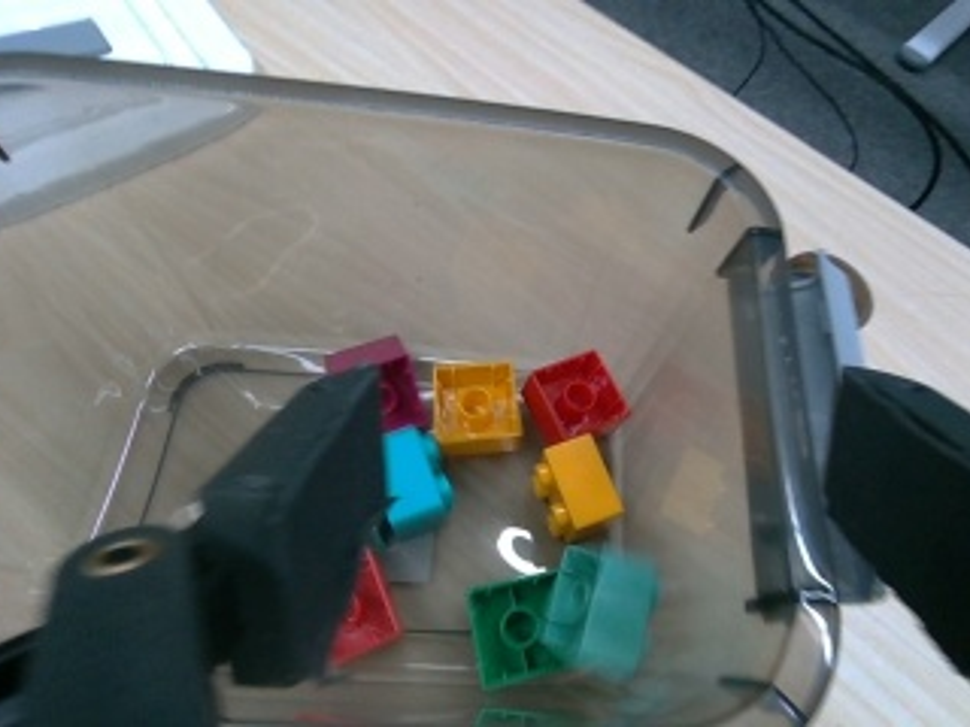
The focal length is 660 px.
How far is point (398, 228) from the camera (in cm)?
22.5
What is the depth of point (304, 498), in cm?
6.8
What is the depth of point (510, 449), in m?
0.265
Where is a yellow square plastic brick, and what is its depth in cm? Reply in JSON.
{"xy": [474, 386], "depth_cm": 26.1}
